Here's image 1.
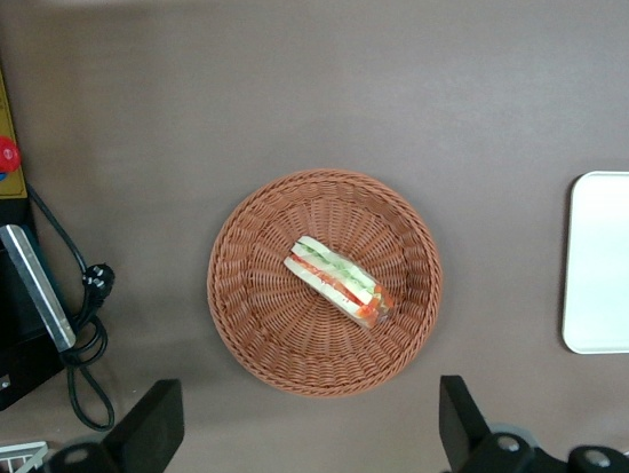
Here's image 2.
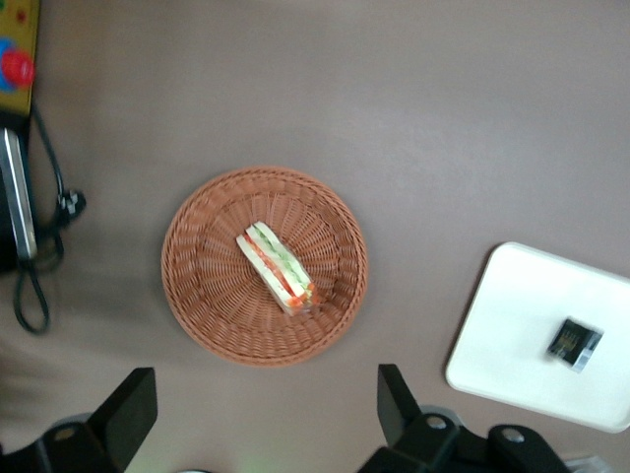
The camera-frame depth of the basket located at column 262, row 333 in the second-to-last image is 59.6 cm.
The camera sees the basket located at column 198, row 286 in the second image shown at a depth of 58.2 cm.
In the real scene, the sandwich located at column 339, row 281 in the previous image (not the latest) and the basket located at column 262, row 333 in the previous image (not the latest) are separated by 15.7 cm, point to point.
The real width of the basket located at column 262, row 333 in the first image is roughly 29.4 cm.
